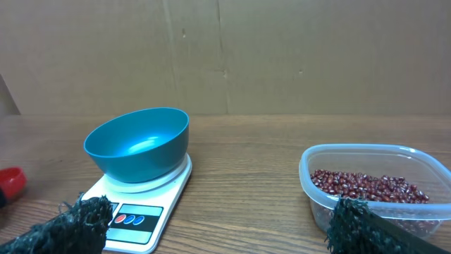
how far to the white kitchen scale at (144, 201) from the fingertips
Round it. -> The gap is 28 cm.
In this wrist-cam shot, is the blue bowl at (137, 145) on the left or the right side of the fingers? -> It's left for the blue bowl at (137, 145).
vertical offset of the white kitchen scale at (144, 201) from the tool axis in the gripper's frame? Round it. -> Shift 17 cm down.
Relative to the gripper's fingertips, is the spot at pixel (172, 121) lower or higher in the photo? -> The spot at pixel (172, 121) is higher in the photo.
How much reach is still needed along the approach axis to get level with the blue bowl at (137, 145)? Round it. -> I'd say 31 cm.
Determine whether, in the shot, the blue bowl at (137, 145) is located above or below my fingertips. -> The blue bowl at (137, 145) appears above the fingertips in the shot.
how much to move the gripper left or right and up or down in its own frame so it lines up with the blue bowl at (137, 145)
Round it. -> You'd move 17 cm left and 15 cm down.
